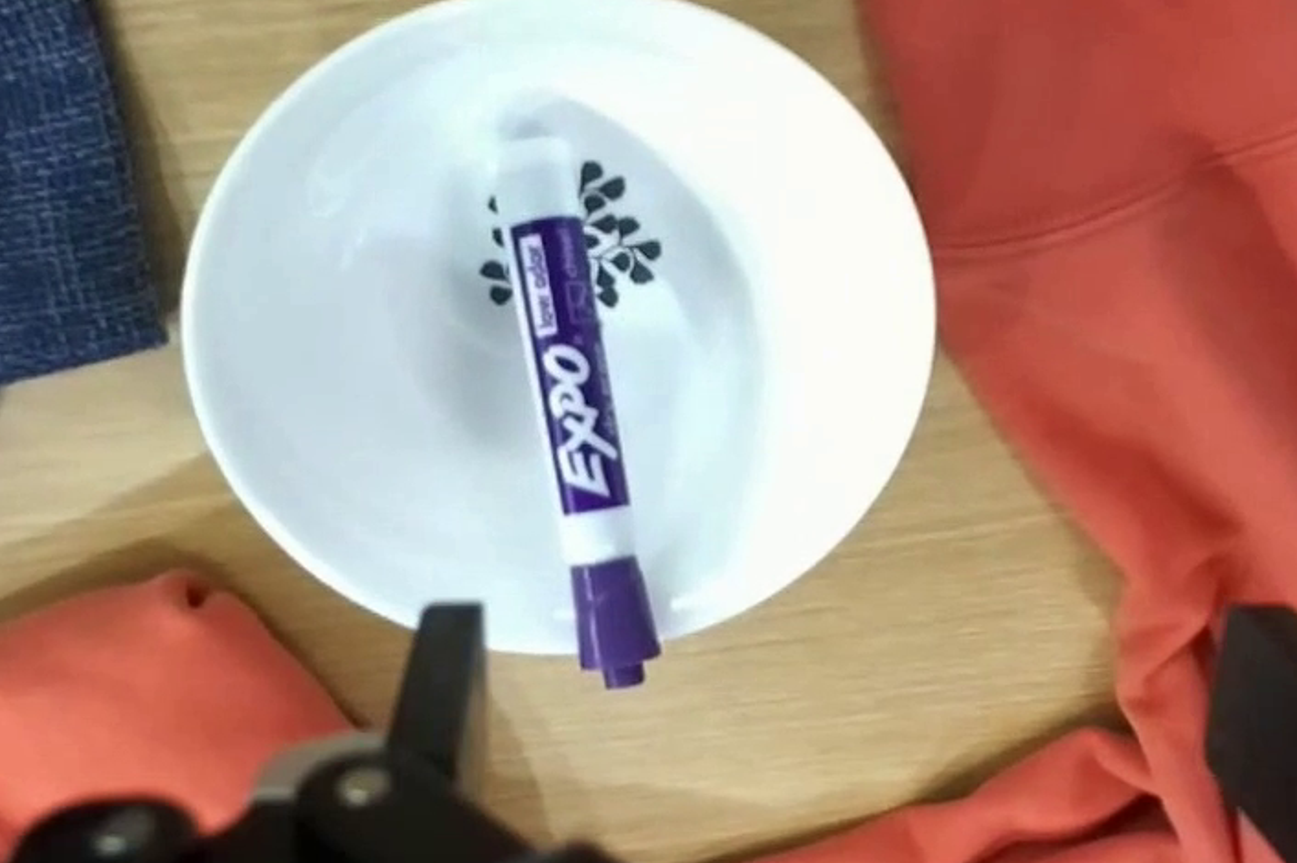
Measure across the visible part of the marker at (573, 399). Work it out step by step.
True size ≈ 12.3 cm
Edge pixels: (527, 135), (623, 685)
Size in pixels = √((623 − 527)² + (685 − 135)²) = 558 px
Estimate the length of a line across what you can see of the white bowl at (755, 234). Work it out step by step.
True size ≈ 14.7 cm
Edge pixels: (182, 319), (932, 319)
Size in pixels = 932 − 182 = 750 px
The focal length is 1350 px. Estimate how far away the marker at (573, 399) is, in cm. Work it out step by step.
Depth = focal length × true size ÷ size in pixels = 1350 × 12.3 ÷ 558 = 29.8 cm
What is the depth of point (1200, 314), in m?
0.291
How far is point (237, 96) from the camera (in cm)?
30.1
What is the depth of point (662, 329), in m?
0.329
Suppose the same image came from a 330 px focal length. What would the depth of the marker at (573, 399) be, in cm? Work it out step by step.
Depth = focal length × true size ÷ size in pixels = 330 × 12.3 ÷ 558 = 7.3 cm
